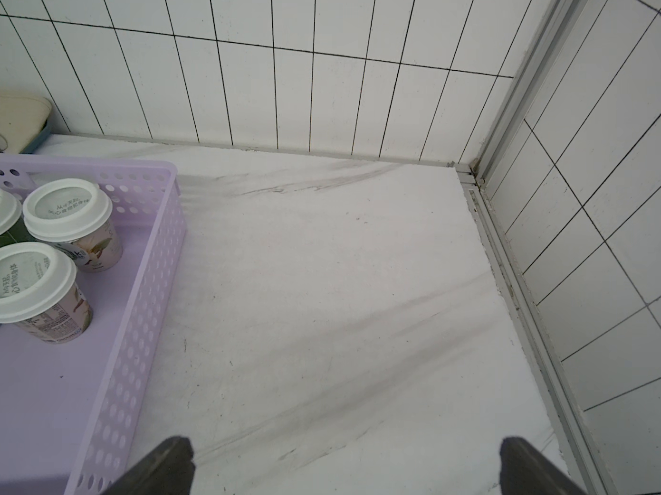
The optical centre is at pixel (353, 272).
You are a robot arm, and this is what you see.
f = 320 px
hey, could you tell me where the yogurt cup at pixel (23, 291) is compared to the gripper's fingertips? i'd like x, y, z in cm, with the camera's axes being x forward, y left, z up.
(15.9, 25.8, 3.6)
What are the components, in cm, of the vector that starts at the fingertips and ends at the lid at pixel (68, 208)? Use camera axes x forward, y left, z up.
(22.7, 28.0, 11.1)
